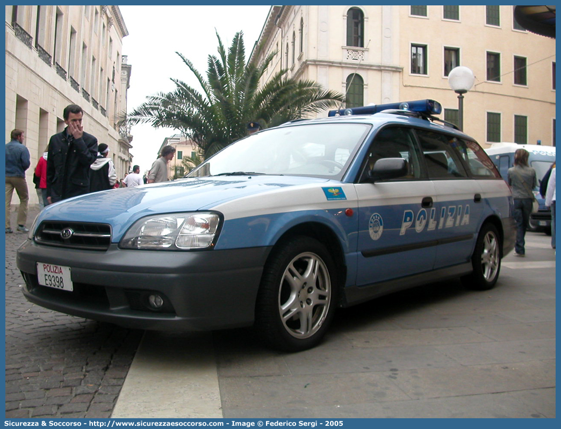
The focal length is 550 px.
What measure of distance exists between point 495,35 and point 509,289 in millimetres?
34017

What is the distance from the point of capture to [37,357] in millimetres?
3230

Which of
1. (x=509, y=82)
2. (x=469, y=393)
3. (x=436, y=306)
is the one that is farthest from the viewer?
(x=509, y=82)

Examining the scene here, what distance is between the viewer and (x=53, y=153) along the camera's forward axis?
557 centimetres

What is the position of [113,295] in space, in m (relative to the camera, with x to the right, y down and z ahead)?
(-0.91, 0.45, 3.00)

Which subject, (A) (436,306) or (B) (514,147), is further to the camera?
(B) (514,147)

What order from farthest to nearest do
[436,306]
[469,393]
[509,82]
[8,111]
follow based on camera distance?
[509,82]
[8,111]
[436,306]
[469,393]

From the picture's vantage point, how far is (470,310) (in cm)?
477

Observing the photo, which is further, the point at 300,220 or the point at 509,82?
the point at 509,82

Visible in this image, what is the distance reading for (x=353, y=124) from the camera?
14.5 ft

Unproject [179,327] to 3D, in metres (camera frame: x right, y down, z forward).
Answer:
(-0.54, 0.60, 2.91)

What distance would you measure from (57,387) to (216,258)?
102 centimetres

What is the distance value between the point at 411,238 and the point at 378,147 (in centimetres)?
77

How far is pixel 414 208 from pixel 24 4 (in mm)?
17641

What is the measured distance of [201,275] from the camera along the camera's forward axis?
114 inches

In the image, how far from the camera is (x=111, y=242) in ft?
9.90

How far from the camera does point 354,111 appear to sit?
616cm

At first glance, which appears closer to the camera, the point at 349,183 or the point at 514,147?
the point at 349,183

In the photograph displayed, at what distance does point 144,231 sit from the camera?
2990mm

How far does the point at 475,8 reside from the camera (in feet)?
116

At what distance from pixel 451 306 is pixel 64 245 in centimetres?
335

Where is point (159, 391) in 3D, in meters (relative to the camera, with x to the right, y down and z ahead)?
(-0.61, 0.89, 2.74)

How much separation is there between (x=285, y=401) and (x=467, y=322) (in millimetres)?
2242
